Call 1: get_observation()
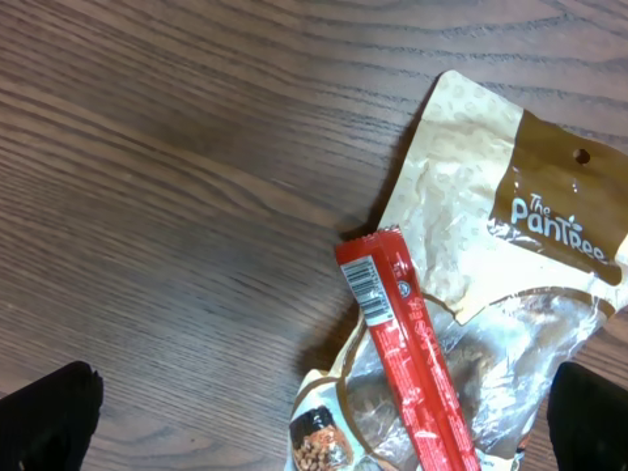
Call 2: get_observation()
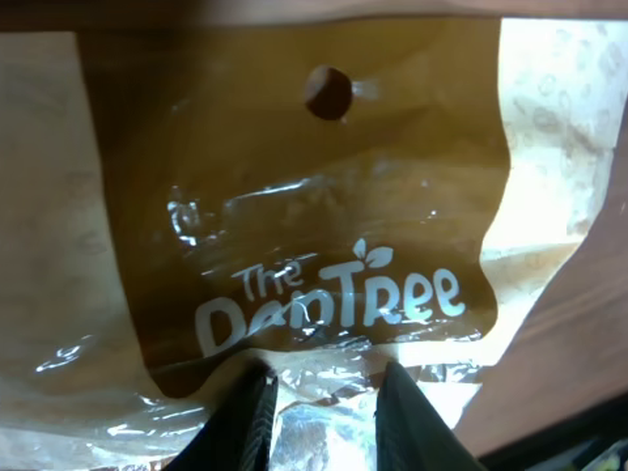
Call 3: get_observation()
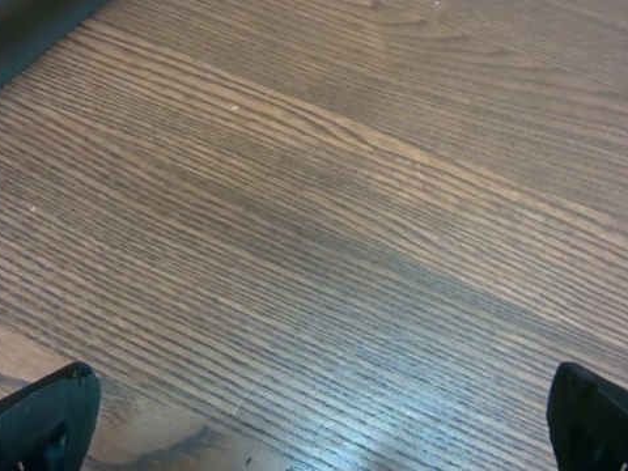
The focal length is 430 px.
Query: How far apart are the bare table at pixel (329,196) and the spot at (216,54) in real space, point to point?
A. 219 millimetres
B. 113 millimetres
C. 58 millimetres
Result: B. 113 millimetres
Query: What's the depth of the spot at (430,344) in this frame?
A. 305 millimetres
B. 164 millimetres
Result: B. 164 millimetres
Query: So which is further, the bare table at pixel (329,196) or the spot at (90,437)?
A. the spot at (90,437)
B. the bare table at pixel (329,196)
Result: B. the bare table at pixel (329,196)
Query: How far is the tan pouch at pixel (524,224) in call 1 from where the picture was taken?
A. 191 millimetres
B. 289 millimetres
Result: A. 191 millimetres
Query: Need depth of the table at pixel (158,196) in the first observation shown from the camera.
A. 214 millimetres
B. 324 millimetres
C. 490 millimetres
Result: A. 214 millimetres
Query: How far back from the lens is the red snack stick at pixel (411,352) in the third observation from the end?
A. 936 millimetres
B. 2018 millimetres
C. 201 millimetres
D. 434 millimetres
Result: C. 201 millimetres
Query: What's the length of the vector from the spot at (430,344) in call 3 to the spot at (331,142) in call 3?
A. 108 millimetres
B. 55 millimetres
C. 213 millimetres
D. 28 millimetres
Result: A. 108 millimetres
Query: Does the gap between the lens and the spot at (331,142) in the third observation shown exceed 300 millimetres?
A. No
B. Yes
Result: A. No
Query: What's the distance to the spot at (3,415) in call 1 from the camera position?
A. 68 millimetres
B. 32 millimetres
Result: A. 68 millimetres
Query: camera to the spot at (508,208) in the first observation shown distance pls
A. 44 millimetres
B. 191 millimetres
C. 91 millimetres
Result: B. 191 millimetres
